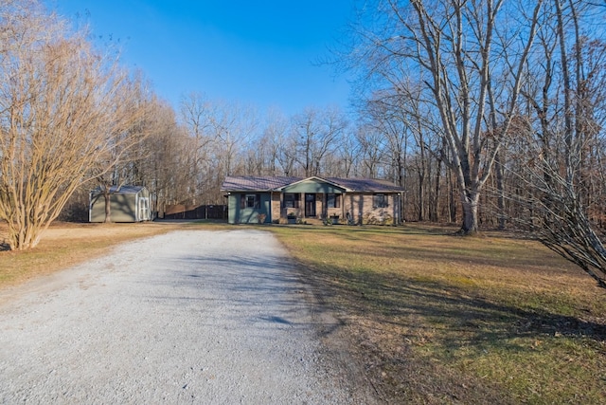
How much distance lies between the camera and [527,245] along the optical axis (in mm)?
12586

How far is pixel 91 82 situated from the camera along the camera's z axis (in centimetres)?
977

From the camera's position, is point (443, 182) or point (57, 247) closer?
point (57, 247)

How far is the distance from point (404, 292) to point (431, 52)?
1367 cm

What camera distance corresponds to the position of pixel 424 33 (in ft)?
47.6

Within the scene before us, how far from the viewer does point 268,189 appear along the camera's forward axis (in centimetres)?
2412

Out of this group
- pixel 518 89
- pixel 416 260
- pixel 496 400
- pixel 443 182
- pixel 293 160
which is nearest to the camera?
pixel 496 400

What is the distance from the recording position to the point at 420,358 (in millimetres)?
3025

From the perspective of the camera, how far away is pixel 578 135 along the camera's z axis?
3.97 metres

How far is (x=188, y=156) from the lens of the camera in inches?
1442

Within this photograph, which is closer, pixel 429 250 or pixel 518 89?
pixel 429 250

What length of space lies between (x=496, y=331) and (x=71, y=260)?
30.4 feet

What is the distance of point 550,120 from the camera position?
4035 millimetres

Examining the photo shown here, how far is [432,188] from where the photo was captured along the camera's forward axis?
3775cm

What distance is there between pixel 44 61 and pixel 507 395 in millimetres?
12452

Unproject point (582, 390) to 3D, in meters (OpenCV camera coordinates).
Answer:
(2.21, 1.48, 2.48)

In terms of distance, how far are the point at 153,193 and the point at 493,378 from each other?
3531 centimetres

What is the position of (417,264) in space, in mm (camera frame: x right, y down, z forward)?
(2905, 1567, 7984)

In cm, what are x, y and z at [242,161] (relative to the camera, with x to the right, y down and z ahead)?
(-823, -558, 4294)

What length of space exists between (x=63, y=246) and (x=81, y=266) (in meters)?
4.61

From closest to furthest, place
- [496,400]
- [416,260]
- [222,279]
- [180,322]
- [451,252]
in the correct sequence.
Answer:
1. [496,400]
2. [180,322]
3. [222,279]
4. [416,260]
5. [451,252]

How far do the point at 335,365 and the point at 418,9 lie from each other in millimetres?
15464

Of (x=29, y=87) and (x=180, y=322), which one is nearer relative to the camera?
(x=180, y=322)
